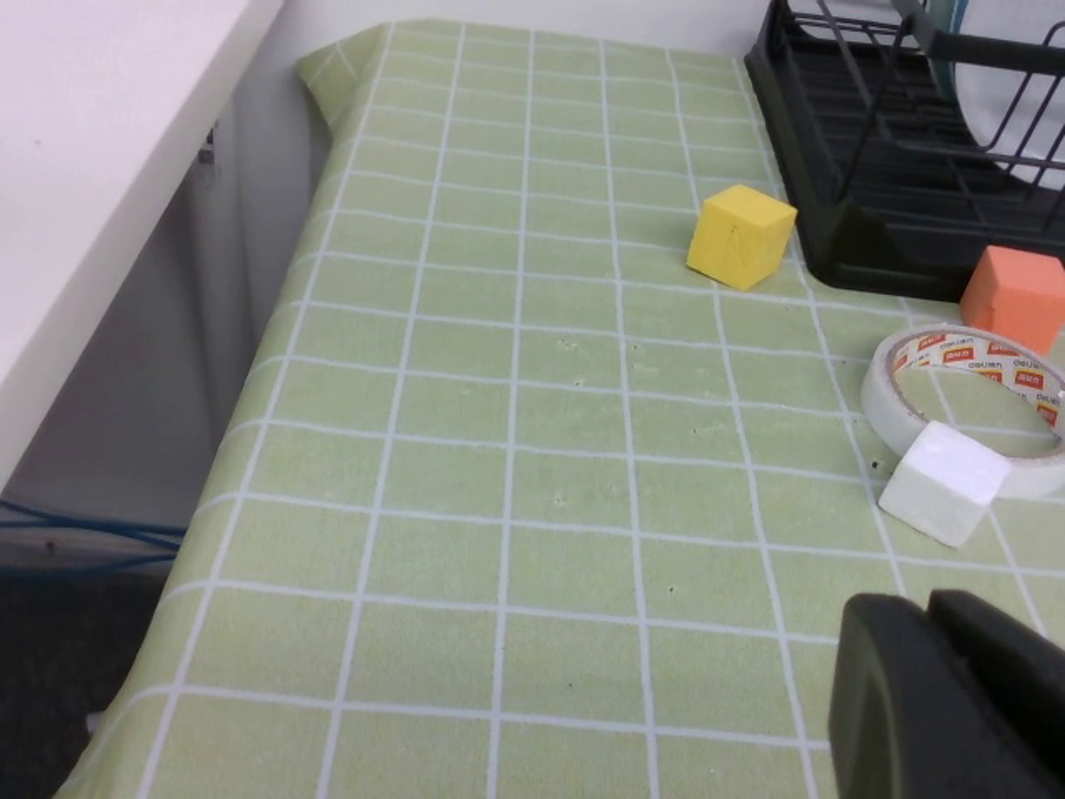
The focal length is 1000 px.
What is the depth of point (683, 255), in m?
0.540
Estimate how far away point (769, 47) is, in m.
0.738
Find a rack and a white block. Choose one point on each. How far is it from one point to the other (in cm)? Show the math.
Rack: pixel (901, 198), depth ≈ 58.6 cm
White block: pixel (944, 483), depth ≈ 37.6 cm
Offset in the image plane ≈ 16.3 cm
Depth offset = 58.6 − 37.6 = 21.0 cm
Distance = √(offset in the image plane² + depth offset²) = √(16.3² + 21.0²) = 26.6 cm
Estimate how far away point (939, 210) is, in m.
0.581
